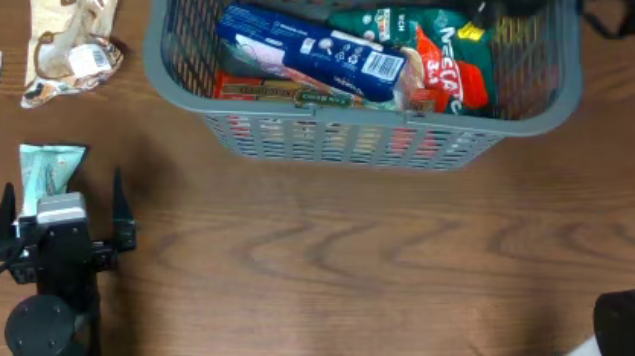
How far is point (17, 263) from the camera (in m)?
0.665
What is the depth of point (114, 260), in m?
0.716
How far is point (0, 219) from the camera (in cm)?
68.5
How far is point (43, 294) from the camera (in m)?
0.592
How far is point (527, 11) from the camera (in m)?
0.558
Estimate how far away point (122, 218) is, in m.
0.706
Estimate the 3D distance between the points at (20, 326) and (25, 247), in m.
0.109
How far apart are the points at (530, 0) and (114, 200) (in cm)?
44.8
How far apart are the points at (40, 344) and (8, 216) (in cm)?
16.7
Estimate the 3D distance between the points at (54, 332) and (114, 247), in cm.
12.7
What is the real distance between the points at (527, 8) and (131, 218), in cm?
42.7
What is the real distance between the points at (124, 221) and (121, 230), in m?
0.019
